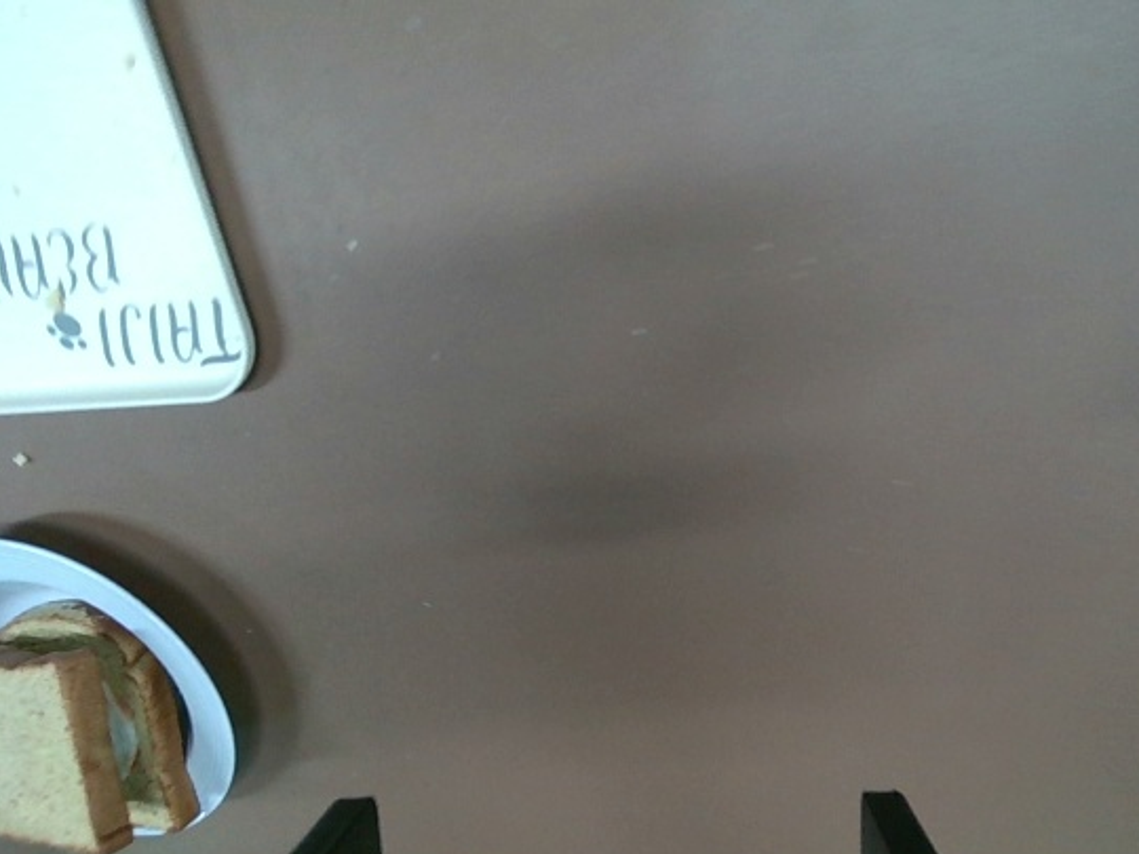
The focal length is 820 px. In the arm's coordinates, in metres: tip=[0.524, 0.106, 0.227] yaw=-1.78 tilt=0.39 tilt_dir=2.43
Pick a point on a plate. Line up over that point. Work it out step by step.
Plate: at (32, 574)
Going straight down, the gripper lands at: (745, 419)
Error right in the picture ≈ -0.381 m
Error up in the picture ≈ -0.096 m
Picture right, in the arm's axes = (cos(yaw), sin(yaw)) = (cos(-1.78), sin(-1.78)) = (-0.208, -0.978)
Picture up, in the arm's axes = (-sin(yaw), cos(yaw)) = (0.978, -0.208)
Move = error right * picture right + error up * picture up = -0.381 * (-0.208, -0.978) + (-0.096) * (0.978, -0.208) = (-0.015, 0.393) m
Target = tip + move = (0.524, 0.106) + (-0.015, 0.393) = (0.509, 0.499) m
Distance to move = sqrt((-0.015)^2 + 0.393^2) = 0.393 m
Lined up before moving (within 0.02 m)? 0.393 >= 0.02, so no
